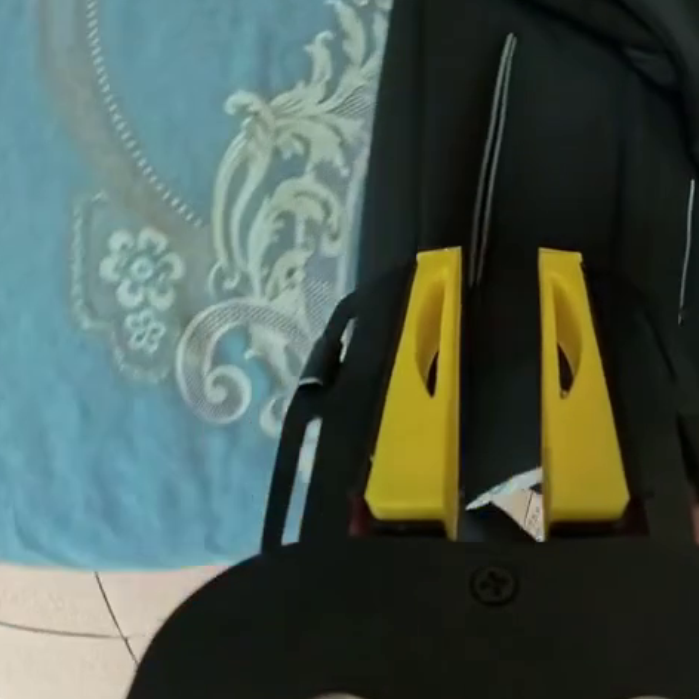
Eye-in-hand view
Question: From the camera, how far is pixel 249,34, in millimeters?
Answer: 189

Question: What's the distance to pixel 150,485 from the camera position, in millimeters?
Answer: 237

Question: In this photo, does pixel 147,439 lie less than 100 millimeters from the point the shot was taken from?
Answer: no

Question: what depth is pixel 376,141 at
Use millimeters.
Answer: 235

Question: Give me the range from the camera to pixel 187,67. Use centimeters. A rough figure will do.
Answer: 18

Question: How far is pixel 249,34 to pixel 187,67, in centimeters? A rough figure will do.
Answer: 4

